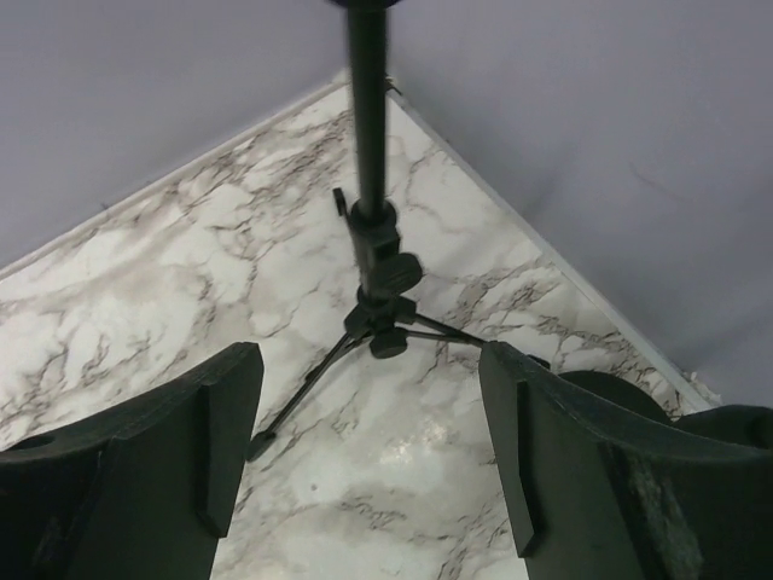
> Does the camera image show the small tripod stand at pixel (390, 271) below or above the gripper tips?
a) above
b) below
a
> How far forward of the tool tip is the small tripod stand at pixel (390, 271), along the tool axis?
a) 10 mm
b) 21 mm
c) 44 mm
c
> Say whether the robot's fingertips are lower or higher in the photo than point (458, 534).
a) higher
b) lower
a
